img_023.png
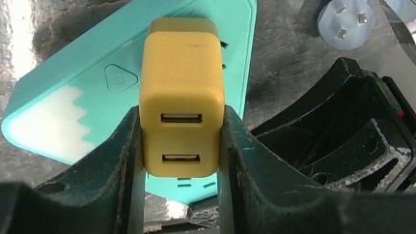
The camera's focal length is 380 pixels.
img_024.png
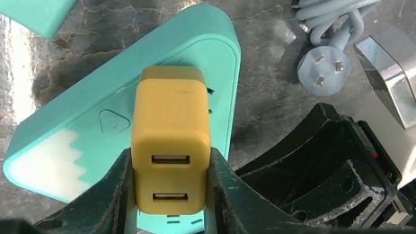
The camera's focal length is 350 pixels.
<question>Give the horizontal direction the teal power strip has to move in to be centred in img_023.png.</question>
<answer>right</answer>
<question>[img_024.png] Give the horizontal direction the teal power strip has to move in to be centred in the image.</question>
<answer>right</answer>
